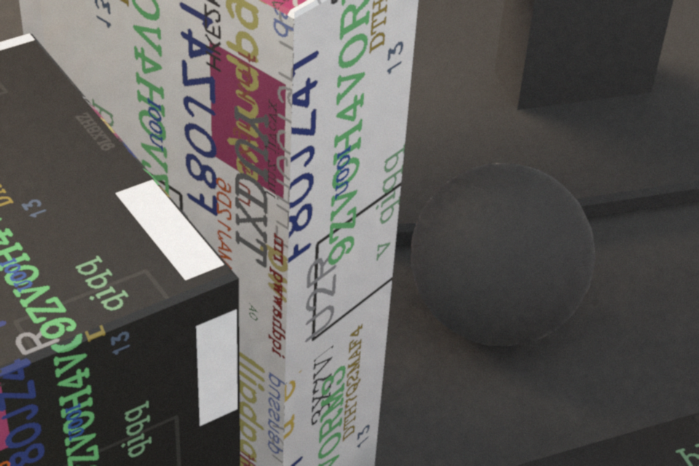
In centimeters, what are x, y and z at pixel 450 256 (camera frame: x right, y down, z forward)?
(3.0, 0.7, 41.0)

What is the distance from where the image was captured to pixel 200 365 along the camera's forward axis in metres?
0.199

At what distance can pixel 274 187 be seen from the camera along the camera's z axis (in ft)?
0.976

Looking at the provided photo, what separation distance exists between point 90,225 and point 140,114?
0.409ft

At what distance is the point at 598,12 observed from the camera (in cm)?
49.9

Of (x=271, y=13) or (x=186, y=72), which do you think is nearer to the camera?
(x=271, y=13)

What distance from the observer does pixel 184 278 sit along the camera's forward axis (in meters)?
0.191

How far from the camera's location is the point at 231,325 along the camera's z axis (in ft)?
0.650

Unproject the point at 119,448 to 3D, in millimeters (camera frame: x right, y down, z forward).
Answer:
(-33, 31, 200)

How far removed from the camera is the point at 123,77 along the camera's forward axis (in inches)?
12.48

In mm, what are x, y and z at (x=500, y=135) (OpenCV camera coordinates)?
(55, -35, 507)

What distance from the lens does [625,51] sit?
1.689ft

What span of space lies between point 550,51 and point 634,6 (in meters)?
0.034

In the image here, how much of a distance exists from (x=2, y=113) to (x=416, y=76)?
329 mm

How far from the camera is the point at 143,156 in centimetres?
32.8

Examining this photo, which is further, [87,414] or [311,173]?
[311,173]

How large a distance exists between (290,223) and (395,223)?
45 mm

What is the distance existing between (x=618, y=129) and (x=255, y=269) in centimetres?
23.4

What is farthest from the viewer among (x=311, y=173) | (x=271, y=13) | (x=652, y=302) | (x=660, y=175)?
(x=660, y=175)

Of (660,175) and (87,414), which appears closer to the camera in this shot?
(87,414)

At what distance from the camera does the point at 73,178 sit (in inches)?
8.10

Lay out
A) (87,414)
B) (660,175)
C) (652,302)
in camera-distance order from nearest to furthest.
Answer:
(87,414), (652,302), (660,175)
